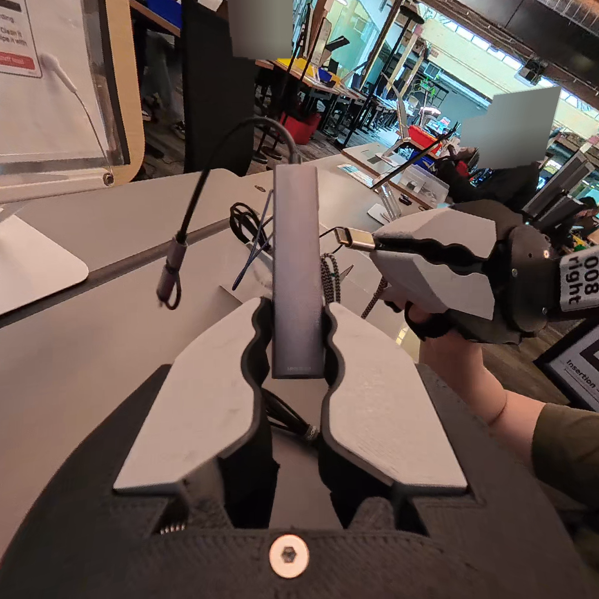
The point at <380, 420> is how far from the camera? 7.4 cm.
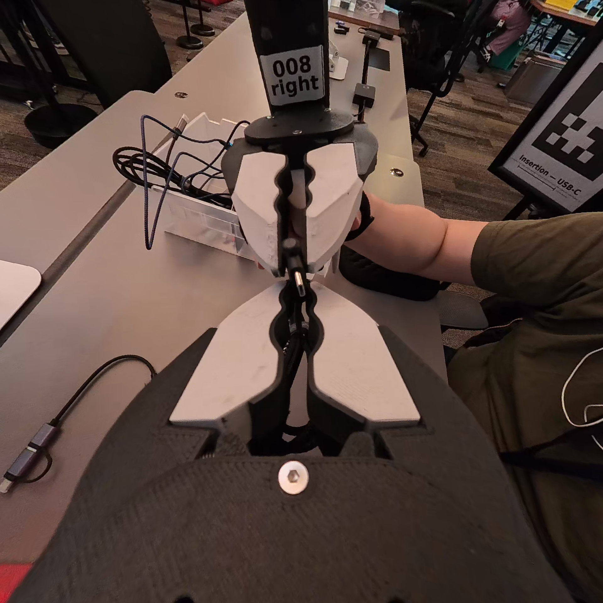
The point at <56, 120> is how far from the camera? 149.5 cm.
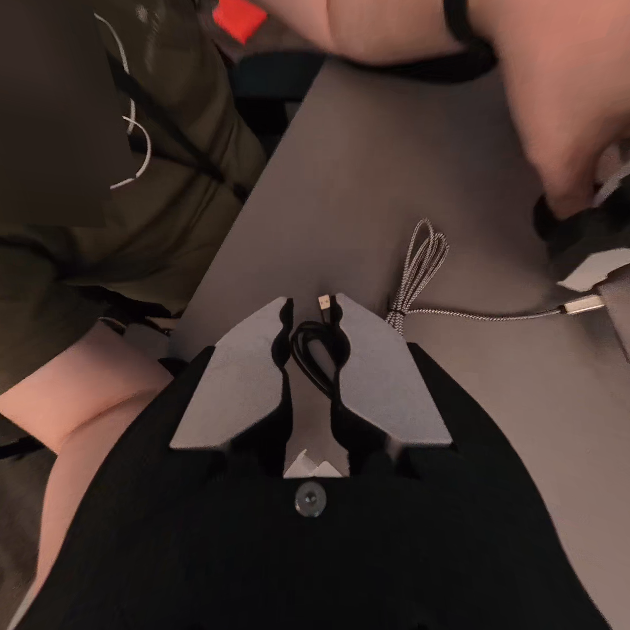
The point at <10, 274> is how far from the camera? 20.6 cm.
